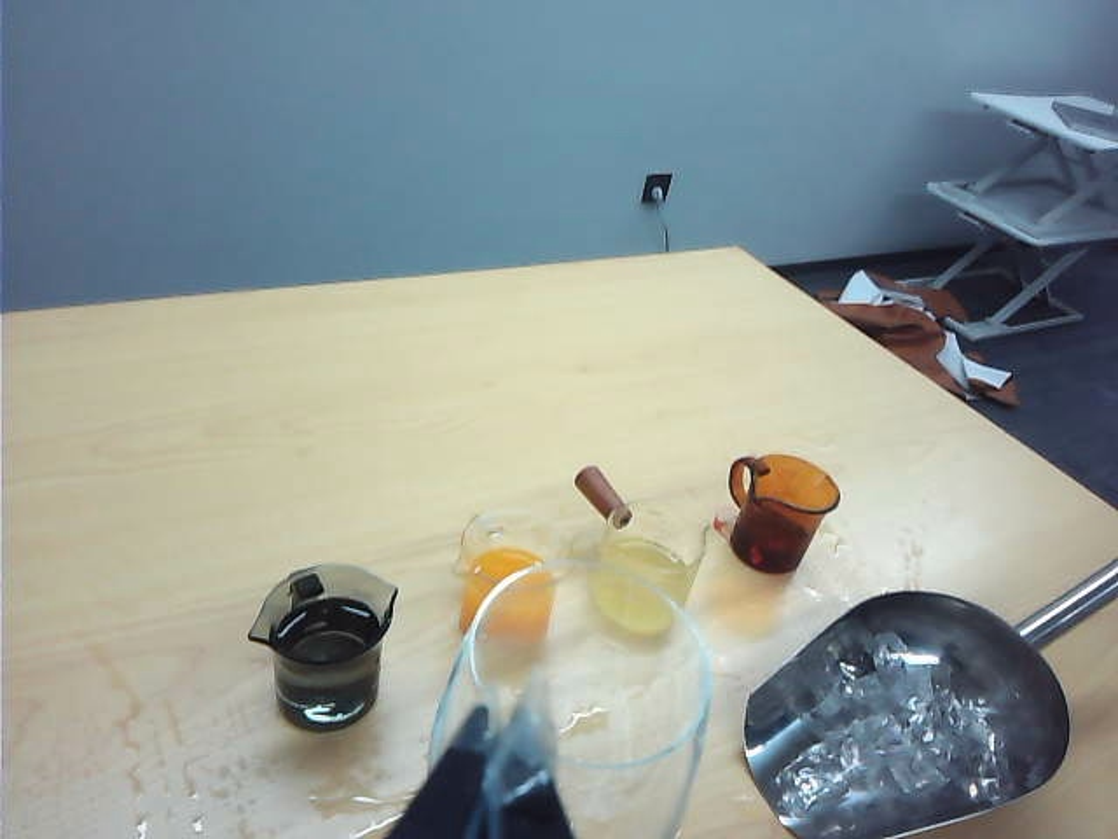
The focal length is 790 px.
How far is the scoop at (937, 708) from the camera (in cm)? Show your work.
Actual size ≈ 17.0 cm
Edge pixels: (745, 736), (1061, 690)
Size in the image = √((1061 - 745)² + (736 - 690)²) = 319 px
Distance = focal length × actual size / size in the image = 790 × 17.0 / 319 = 42.1 cm
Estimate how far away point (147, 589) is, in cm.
43.8
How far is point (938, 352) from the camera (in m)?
2.54
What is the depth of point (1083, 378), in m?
2.70
